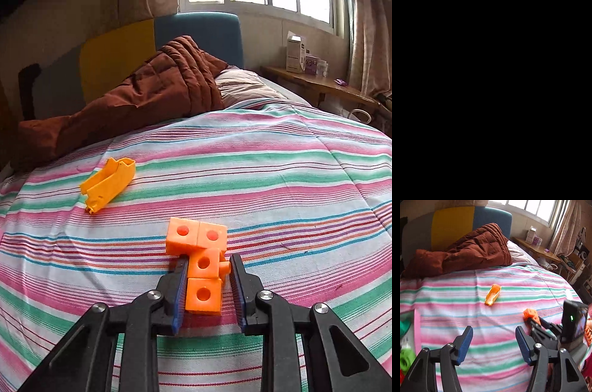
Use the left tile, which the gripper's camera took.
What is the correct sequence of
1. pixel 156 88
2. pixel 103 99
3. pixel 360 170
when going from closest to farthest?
pixel 360 170 < pixel 103 99 < pixel 156 88

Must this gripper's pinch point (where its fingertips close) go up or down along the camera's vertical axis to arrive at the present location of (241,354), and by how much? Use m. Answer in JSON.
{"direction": "down", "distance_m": 0.044}

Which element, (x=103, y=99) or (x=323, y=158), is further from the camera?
(x=103, y=99)

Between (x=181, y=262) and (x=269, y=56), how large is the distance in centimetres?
123.1

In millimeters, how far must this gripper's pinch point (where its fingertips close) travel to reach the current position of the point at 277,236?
55

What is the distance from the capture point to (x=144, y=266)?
128 millimetres

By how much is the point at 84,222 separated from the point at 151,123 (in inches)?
7.99

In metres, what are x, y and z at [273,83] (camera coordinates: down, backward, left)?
(-0.422, -0.551, -0.271)

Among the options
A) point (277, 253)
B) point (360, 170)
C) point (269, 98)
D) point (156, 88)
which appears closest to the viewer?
point (277, 253)

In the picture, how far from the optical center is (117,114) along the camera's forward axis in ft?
0.892

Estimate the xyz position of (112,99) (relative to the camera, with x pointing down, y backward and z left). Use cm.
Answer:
(-17.3, -27.4, 15.0)

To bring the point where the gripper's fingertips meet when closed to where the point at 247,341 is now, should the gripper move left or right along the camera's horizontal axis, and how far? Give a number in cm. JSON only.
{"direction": "right", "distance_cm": 1.8}

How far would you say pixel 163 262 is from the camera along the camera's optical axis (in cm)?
12.9

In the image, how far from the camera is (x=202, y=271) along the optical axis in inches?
3.94

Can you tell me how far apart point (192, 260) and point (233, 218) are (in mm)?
57

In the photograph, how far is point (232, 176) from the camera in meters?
0.186

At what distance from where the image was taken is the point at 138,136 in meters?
0.267

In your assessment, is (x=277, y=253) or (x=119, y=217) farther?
(x=119, y=217)

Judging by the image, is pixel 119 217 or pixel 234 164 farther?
pixel 234 164

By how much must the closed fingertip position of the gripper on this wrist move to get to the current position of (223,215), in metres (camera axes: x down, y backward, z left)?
(-0.031, -0.028, -0.012)

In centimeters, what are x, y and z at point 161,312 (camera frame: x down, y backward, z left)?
(5.0, -6.8, 1.6)

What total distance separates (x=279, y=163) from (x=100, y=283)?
211 mm

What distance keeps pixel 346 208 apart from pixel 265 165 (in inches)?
3.96

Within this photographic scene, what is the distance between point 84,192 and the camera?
166 mm

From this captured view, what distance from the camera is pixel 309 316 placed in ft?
0.186

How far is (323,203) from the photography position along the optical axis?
5.80 inches

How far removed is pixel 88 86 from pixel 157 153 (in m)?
0.768
